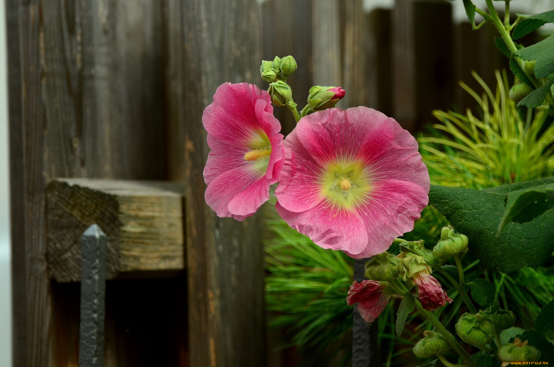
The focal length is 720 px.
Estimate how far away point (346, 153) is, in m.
0.461
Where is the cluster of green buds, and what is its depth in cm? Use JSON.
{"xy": [278, 78], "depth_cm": 48.8}
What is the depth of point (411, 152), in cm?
44.9
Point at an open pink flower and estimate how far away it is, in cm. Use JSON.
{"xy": [352, 180], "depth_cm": 46.6}
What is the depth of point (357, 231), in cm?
42.9
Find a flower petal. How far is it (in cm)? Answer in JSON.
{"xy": [337, 132], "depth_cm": 45.4}
